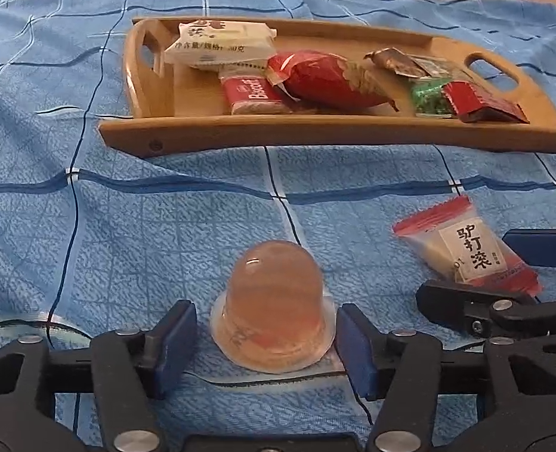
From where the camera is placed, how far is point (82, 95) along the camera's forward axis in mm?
302

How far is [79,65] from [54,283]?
0.825ft

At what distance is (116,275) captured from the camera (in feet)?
0.571

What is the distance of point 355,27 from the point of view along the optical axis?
0.458m

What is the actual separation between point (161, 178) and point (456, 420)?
171 mm

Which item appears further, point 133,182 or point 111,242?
point 133,182

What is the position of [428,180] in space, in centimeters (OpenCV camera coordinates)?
(8.7, -2.6, 24.9)

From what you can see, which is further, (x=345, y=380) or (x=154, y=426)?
(x=345, y=380)

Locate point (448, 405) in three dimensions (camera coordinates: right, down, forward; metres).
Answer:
(0.059, 0.063, 0.139)

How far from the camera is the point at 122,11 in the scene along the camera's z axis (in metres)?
0.503

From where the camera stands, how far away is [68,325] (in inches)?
5.46

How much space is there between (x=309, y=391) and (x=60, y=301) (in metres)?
0.100

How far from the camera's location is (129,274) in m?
0.176

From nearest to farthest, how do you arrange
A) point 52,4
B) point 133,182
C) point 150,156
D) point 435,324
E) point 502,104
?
point 435,324, point 133,182, point 150,156, point 502,104, point 52,4

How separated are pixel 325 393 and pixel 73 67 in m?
0.337

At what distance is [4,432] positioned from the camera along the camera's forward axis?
0.055m

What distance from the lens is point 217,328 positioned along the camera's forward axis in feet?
0.489

